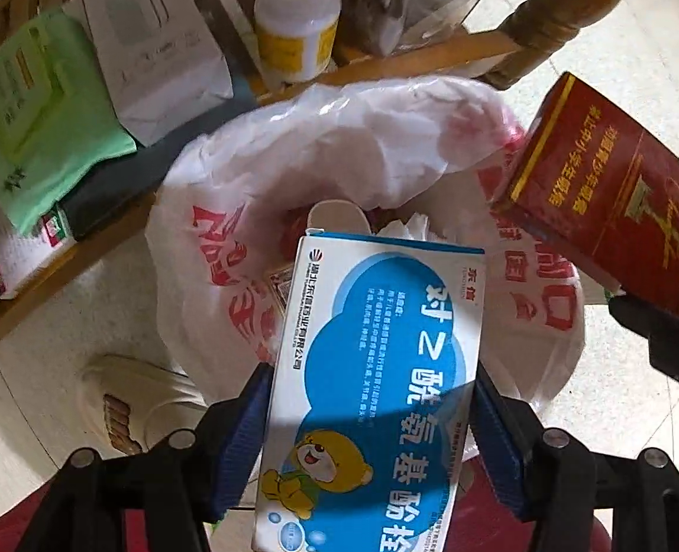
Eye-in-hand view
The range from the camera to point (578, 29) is 20.2 cm.
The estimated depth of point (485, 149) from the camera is 21.3 cm.
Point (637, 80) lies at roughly 48.3 cm from the camera.
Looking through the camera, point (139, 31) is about 14.4 cm away.
